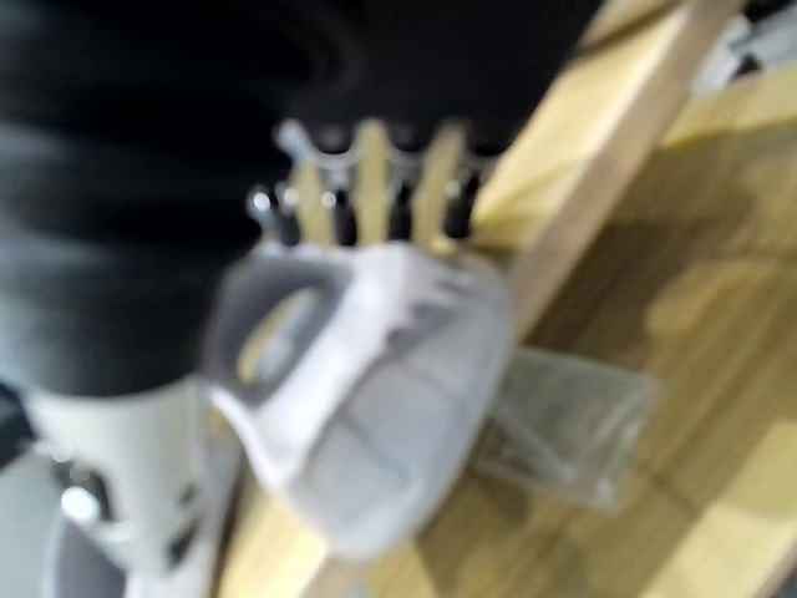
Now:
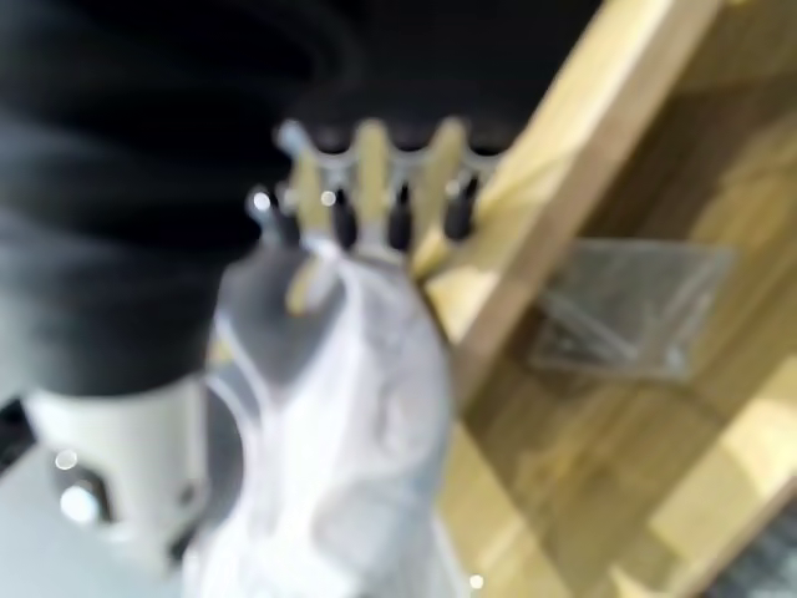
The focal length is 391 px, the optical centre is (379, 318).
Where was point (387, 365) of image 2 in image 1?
moved
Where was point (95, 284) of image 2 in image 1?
on the gripper
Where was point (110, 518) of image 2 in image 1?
on the gripper
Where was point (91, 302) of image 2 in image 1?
on the gripper
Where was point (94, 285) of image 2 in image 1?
on the gripper
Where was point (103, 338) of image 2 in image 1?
on the gripper
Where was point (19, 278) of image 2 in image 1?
on the gripper
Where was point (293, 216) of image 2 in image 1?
on the gripper
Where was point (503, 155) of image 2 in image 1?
on the gripper
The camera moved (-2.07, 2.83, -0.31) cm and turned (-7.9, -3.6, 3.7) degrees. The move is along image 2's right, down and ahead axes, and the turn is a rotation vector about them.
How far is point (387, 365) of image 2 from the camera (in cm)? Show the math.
Same point in image 1: it moved, so can't triangulate
Estimated depth ≈ 12.3 cm
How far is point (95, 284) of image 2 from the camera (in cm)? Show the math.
Same point in image 1: it moves with the camera, so can't triangulate
Estimated depth ≈ 6.4 cm
